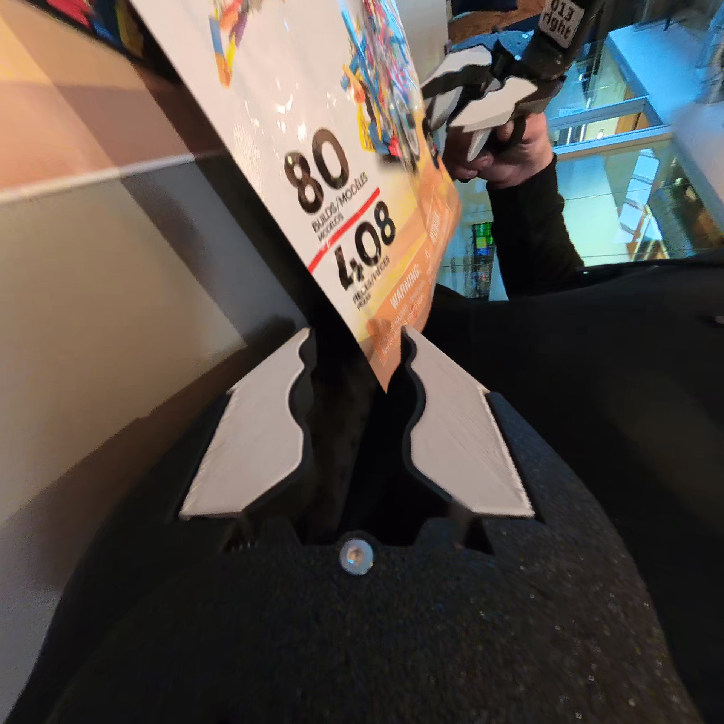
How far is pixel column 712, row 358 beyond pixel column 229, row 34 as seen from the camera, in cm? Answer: 11.0 centimetres
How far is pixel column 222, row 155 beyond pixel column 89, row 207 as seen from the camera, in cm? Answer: 3.9 centimetres
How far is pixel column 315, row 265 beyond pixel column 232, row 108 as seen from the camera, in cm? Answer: 3.0 centimetres
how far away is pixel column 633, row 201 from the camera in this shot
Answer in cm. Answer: 340.1 centimetres
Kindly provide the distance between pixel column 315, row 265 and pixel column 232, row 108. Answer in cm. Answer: 5.3 centimetres
